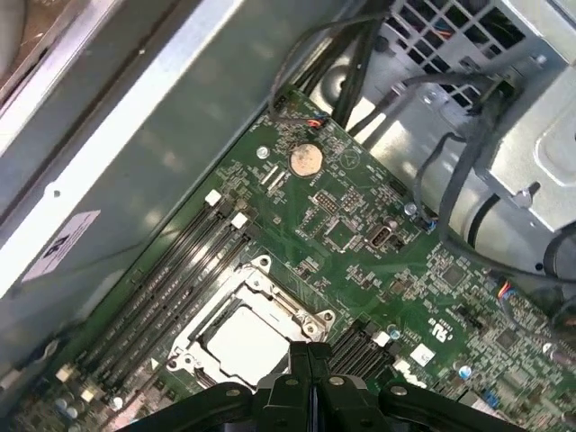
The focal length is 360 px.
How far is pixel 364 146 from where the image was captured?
242 mm

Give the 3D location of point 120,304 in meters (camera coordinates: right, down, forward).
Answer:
(-0.111, 0.056, 0.236)

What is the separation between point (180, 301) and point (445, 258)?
0.18 m

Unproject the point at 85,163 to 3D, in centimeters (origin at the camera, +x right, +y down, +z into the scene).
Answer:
(-4.5, -1.3, 7.9)

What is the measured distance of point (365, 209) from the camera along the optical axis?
0.23m

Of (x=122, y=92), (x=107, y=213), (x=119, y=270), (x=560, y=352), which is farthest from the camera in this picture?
(x=560, y=352)

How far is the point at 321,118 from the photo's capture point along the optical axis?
208mm

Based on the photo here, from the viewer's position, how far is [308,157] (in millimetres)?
221

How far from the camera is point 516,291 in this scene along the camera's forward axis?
238 mm

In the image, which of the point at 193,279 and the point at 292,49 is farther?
the point at 193,279

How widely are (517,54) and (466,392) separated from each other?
21.0cm

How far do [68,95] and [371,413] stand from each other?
0.10m

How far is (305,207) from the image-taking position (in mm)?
231

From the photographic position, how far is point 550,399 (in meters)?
0.24

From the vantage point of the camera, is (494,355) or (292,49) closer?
(292,49)

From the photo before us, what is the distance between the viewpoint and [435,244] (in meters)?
0.23

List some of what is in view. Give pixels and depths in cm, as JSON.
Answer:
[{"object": "cpu", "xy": [245, 341], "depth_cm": 23.1}, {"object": "green motherboard", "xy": [377, 260], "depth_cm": 23.5}]
